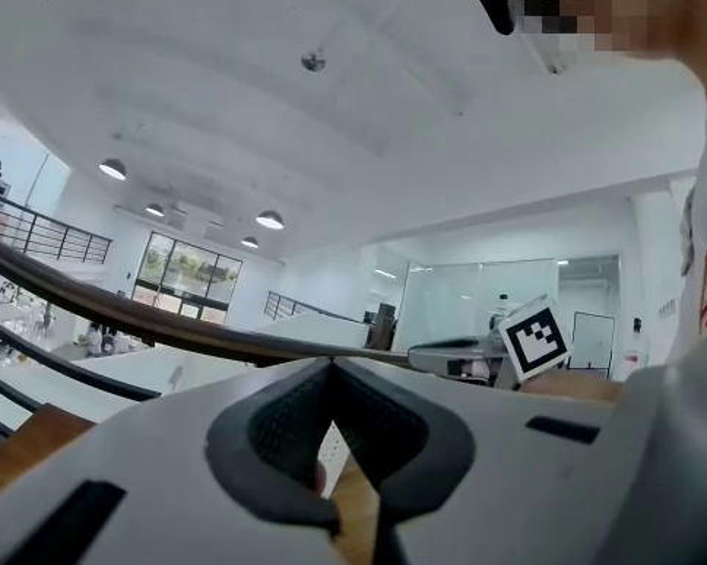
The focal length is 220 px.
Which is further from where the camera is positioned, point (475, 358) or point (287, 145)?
point (287, 145)

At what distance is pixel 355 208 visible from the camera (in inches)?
144.05

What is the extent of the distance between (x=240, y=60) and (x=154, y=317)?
3.25m

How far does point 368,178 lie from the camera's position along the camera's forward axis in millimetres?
3516

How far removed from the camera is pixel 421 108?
7.456 feet

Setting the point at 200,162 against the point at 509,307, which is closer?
the point at 509,307

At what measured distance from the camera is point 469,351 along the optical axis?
0.799 ft

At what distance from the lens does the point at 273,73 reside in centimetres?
195.1

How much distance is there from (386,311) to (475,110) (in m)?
2.58

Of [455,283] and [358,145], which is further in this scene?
[455,283]

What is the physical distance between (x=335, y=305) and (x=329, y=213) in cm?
193.2

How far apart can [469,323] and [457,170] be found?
2.57 m

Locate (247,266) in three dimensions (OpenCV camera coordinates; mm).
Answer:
(-3078, -422, 6000)

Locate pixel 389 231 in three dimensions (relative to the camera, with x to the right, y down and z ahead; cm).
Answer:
(46.9, -65.3, 280.4)

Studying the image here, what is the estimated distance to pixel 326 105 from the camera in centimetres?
245.0

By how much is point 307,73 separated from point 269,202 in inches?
144.04

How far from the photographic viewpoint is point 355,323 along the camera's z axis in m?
2.65

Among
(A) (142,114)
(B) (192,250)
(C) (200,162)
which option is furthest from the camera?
(B) (192,250)

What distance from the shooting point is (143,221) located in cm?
467.2

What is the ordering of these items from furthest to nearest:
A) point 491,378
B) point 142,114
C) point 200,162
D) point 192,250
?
point 192,250, point 200,162, point 142,114, point 491,378

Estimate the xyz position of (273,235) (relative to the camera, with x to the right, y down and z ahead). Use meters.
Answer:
(-2.379, -1.379, 6.239)

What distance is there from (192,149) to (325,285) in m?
4.09

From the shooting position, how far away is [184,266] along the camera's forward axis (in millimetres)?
5268
